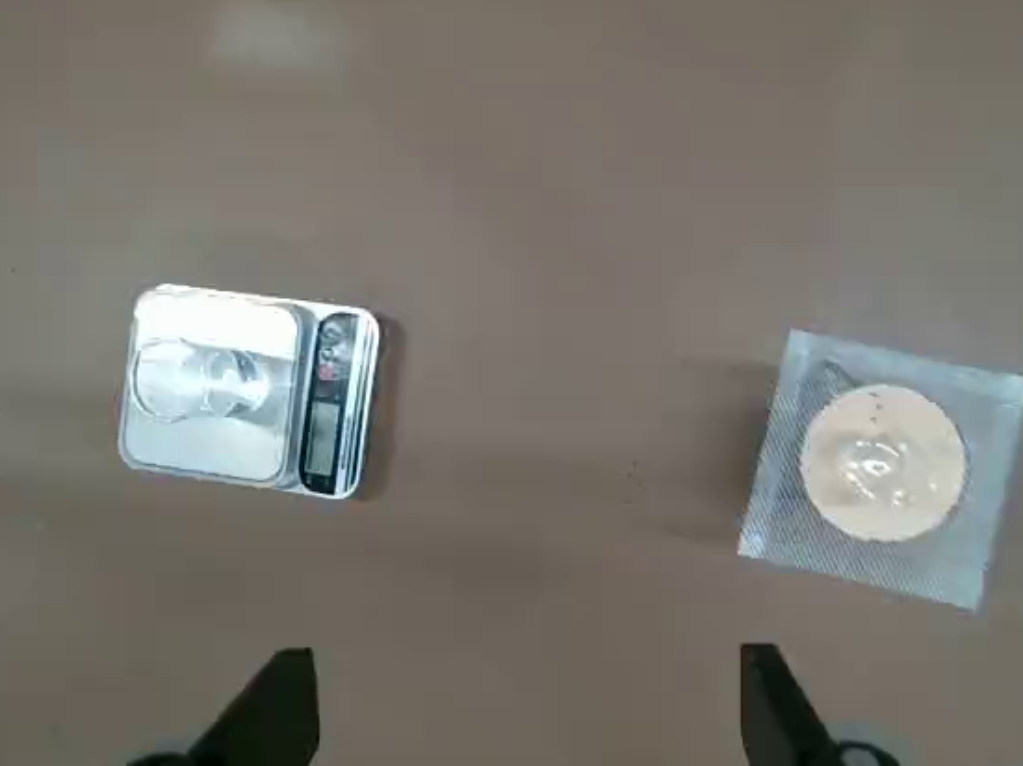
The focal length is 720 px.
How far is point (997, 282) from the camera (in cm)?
48.8
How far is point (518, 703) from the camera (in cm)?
54.1
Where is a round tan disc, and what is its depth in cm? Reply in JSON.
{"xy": [882, 464], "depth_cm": 37.7}
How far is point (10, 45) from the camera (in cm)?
63.4
